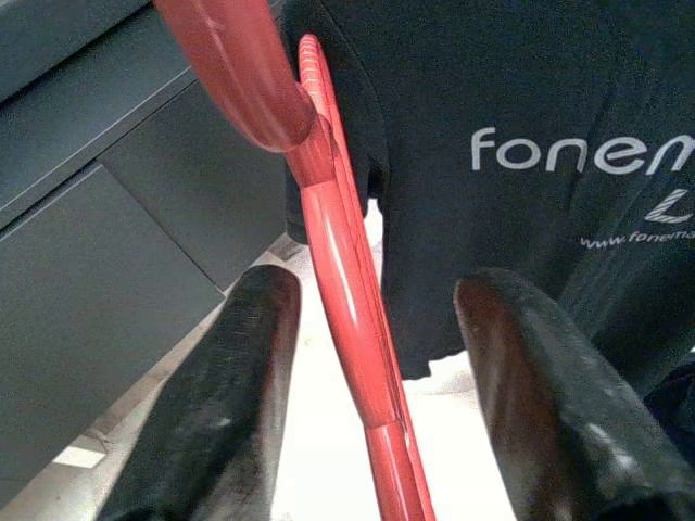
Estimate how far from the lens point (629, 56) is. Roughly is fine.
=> It's 20cm away.
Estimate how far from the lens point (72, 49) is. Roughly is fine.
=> It's 52cm away.
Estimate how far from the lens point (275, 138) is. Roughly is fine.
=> It's 8cm away.
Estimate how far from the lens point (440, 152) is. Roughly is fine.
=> It's 27cm away.
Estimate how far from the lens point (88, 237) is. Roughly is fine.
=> It's 47cm away.
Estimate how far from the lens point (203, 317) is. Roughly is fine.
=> It's 68cm away.
